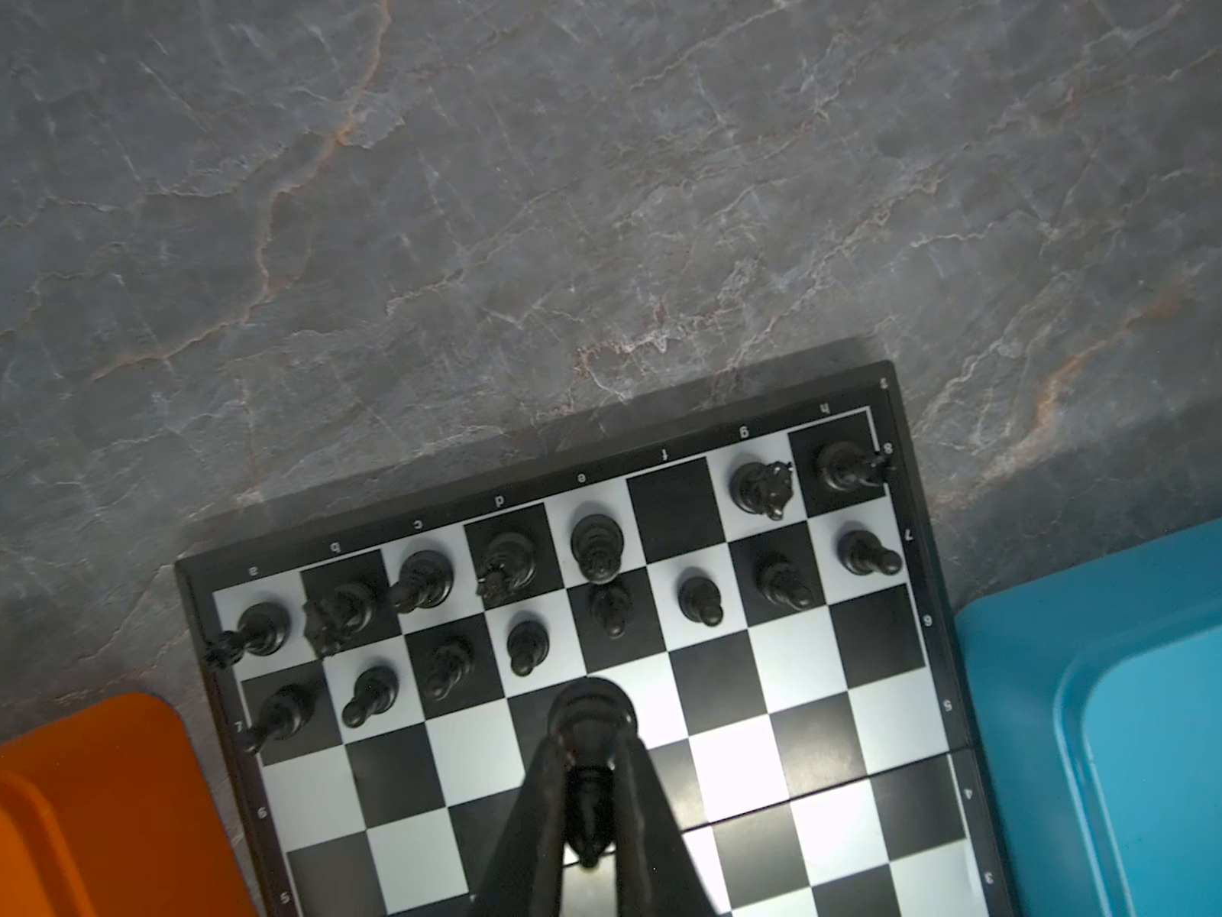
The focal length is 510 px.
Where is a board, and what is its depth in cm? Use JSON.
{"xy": [803, 711], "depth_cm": 19.6}
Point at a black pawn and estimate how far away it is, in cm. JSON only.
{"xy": [864, 555], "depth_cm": 18.3}
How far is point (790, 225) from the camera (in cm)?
20.9
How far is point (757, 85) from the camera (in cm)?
20.8
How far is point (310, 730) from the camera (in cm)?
19.3
